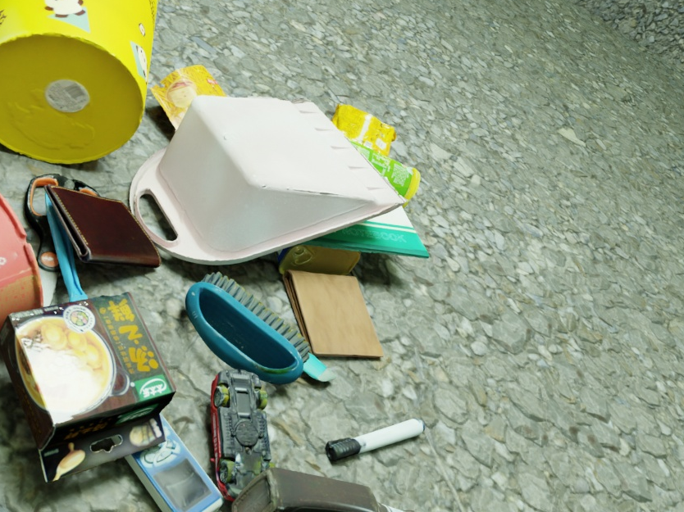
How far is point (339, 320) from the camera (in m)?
0.864
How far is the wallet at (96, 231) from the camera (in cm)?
77.5
